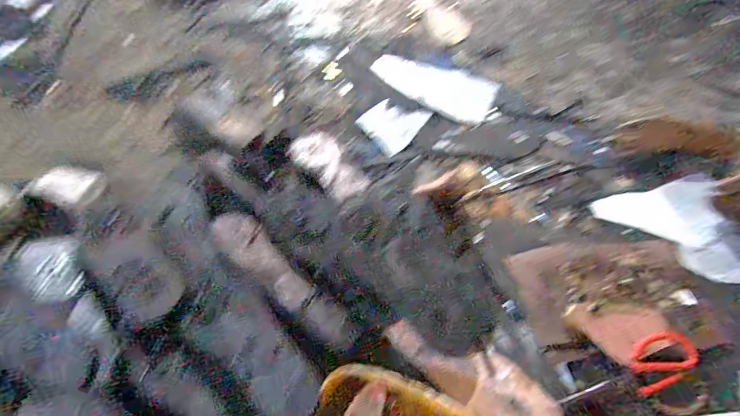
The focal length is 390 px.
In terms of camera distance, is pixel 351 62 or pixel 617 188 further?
pixel 351 62

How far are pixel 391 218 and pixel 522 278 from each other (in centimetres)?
21.7

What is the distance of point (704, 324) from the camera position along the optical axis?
55.6cm

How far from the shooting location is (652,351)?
1.729ft

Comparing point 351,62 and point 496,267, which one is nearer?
point 496,267

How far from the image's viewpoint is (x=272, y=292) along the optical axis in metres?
0.510

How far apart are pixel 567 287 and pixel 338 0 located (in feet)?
3.016

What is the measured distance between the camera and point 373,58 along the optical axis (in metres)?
0.916

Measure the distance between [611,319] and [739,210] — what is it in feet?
1.197

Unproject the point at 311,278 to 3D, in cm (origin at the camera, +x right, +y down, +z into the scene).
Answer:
(-7.9, 9.7, 53.4)

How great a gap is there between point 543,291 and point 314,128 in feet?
1.700

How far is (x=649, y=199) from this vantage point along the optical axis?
2.268 feet

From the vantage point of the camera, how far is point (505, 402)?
0.493 meters

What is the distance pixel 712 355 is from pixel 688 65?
669 mm

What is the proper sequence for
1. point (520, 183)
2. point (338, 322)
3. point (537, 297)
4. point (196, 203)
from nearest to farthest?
point (338, 322), point (537, 297), point (196, 203), point (520, 183)

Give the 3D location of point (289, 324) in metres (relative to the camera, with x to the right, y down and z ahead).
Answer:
(-0.100, 0.146, 0.492)

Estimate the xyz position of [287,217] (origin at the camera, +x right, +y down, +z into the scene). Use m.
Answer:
(-0.127, 0.014, 0.608)

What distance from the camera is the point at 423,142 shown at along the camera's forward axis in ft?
2.595

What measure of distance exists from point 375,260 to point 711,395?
0.467 meters

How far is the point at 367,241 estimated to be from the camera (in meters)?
0.577

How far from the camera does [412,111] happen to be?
811mm

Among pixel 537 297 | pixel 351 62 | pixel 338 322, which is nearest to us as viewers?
pixel 338 322
